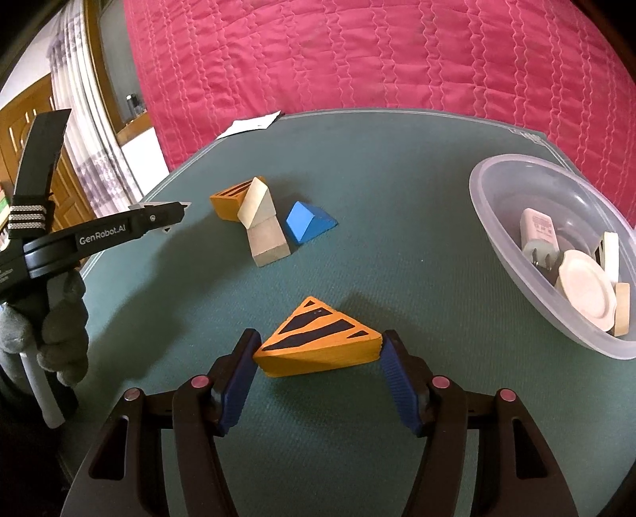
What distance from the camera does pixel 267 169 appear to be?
30.1 cm

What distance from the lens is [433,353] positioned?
11.5 centimetres

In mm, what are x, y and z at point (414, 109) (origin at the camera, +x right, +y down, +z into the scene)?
(204, -339, 411)

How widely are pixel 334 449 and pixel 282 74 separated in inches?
25.96

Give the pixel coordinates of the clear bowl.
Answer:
(497, 191)

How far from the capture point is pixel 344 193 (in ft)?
0.748

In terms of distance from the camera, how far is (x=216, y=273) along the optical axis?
0.612 ft

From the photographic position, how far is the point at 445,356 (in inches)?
4.43

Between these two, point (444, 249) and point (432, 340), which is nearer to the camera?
point (432, 340)

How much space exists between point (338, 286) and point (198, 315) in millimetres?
103

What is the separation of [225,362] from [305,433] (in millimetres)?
56

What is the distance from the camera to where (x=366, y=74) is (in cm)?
39.7

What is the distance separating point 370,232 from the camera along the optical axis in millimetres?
185

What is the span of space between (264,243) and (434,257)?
0.403ft

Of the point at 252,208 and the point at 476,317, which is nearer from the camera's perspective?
the point at 476,317

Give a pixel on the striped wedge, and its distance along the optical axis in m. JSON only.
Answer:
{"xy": [318, 338], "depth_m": 0.105}

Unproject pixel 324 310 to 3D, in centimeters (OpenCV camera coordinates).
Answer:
(0.3, 1.9, 11.6)

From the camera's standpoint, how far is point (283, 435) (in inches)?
4.01

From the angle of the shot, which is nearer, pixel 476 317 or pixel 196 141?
pixel 476 317
